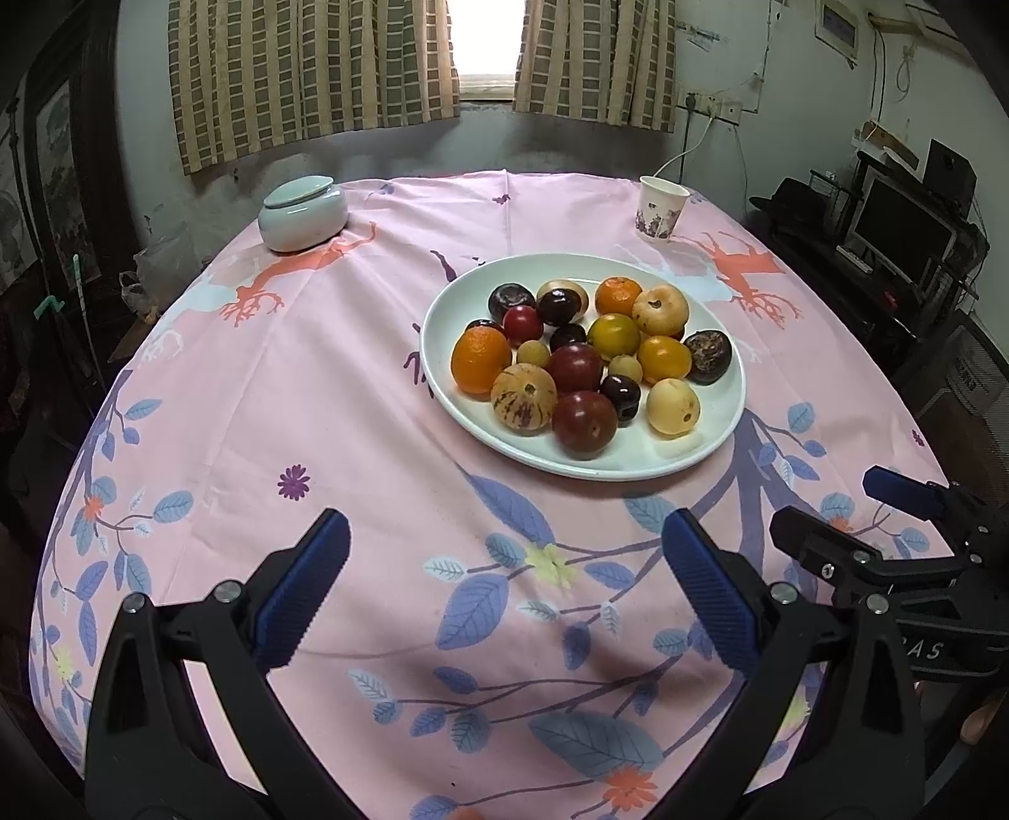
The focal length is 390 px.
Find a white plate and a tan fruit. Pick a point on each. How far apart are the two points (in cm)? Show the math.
White plate: at (639, 453), depth: about 24.4 cm
Tan fruit: at (523, 394), depth: about 23.5 cm
Gap across the image: about 8.7 cm
Depth gap = 24.4 - 23.5 = 0.9 cm
Distance = sqrt(gap across the image^2 + depth gap^2) = sqrt(8.7^2 + 0.9^2) = 8.7 cm
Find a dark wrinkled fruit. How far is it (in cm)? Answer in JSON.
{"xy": [709, 345], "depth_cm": 27.7}
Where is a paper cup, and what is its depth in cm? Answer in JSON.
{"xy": [660, 203], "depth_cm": 43.5}
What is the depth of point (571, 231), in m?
0.49
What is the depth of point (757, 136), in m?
0.90
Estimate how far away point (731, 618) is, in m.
0.07
